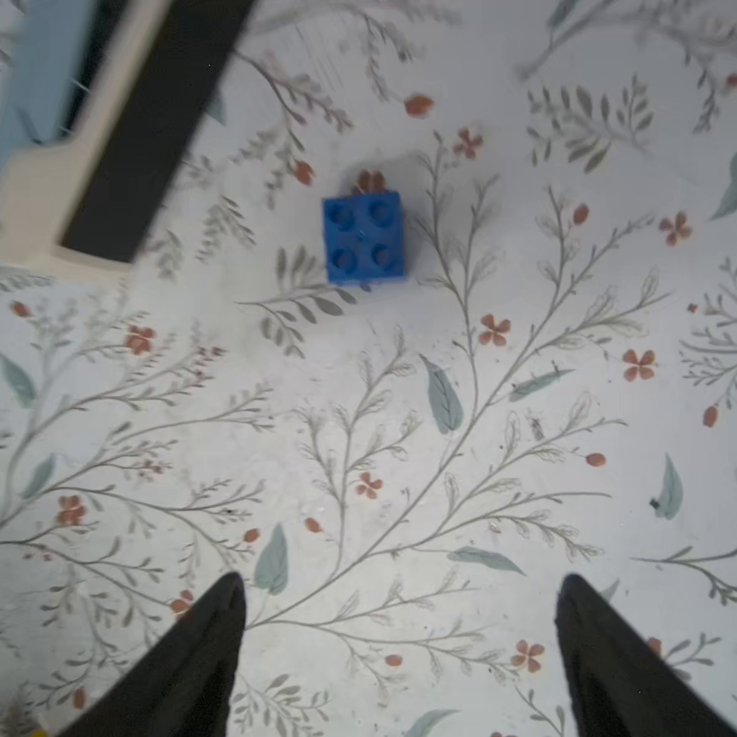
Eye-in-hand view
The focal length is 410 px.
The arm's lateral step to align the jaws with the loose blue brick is eighteen millimetres to the left.
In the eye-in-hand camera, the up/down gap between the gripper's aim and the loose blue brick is fifty-five millimetres up.
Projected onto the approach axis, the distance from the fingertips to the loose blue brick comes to one hundred six millimetres.
